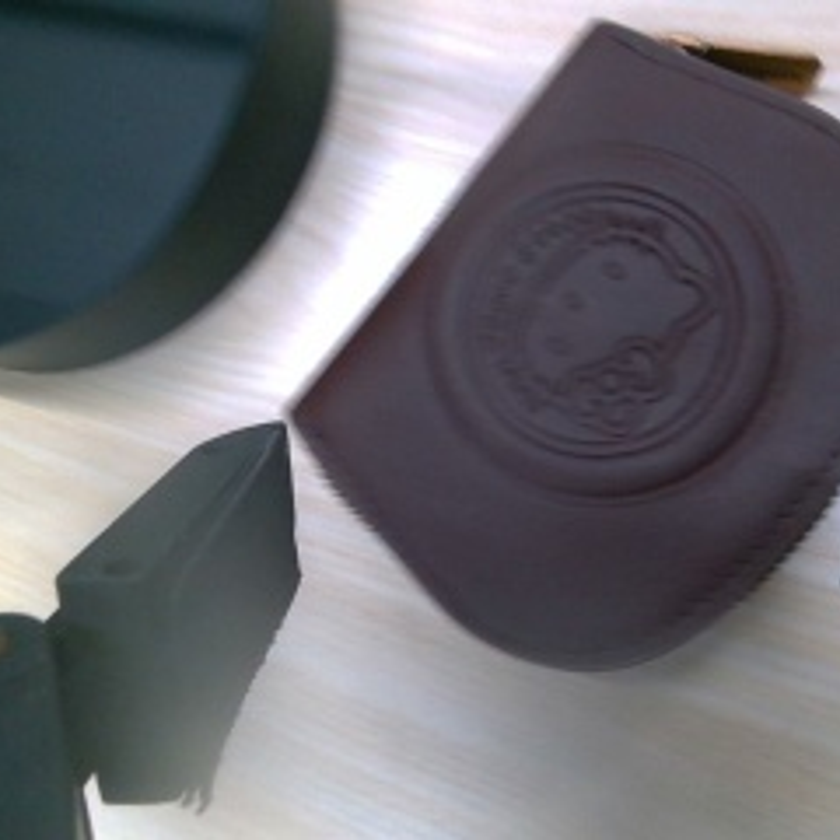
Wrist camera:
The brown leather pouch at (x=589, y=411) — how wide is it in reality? Around 105 mm.
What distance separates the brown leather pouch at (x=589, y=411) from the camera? Around 129 mm.
